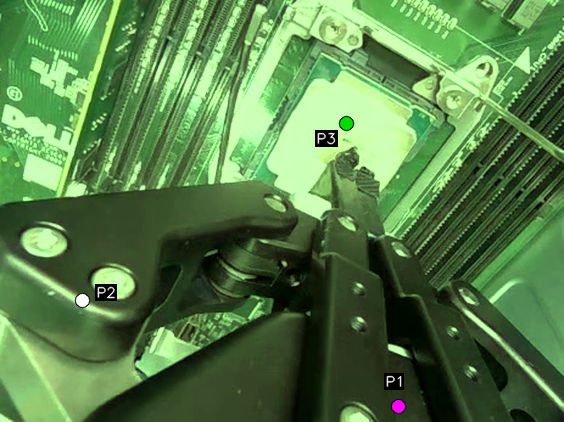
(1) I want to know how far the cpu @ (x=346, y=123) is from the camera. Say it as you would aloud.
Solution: Six inches.
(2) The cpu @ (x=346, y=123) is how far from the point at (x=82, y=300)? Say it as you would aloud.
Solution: Five inches.
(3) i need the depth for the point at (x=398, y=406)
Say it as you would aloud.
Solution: Three inches.
